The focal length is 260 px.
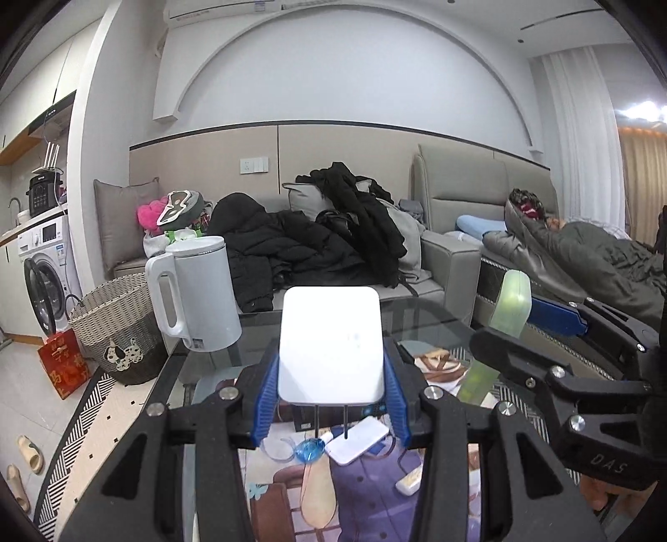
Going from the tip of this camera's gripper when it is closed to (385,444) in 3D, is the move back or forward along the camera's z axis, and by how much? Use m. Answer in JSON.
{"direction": "forward", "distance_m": 0.139}

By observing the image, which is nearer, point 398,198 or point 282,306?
point 282,306

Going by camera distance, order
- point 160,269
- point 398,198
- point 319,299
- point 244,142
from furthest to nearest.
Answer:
point 398,198
point 244,142
point 160,269
point 319,299

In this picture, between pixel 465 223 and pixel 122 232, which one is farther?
pixel 465 223

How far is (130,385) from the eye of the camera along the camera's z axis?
82.9 centimetres

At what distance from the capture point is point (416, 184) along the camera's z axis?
1.524m

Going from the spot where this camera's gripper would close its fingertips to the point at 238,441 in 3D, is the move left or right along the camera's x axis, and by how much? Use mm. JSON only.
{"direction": "left", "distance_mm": 28}

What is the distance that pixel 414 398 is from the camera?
7.6 cm

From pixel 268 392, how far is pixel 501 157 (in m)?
2.397

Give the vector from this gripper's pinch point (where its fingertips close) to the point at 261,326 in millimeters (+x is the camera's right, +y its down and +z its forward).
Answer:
(-169, 83, 462)

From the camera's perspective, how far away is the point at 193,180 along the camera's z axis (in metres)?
1.304

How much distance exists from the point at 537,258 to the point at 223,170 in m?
1.663

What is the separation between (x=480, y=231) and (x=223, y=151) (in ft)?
5.153

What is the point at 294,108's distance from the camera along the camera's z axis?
1315mm

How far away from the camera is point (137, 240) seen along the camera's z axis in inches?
41.74

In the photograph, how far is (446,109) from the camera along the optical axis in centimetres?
148.7

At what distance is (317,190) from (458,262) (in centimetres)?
73.1

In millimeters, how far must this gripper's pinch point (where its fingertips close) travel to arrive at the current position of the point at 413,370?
50

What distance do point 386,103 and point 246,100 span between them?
2.986ft

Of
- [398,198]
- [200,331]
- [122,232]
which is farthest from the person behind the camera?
[398,198]

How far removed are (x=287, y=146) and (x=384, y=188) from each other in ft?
2.178

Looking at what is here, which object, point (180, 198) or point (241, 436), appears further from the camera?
point (180, 198)

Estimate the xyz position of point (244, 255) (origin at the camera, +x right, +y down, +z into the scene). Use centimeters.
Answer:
(-36.5, -8.9, 102.2)

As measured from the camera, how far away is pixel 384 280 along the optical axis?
3.342ft

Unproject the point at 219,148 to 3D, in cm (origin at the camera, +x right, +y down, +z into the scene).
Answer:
(-67.2, -76.6, 128.3)

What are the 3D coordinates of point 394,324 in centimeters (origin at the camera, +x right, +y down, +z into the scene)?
(15.0, 11.3, 58.7)

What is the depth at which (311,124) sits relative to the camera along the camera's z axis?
135.2 cm
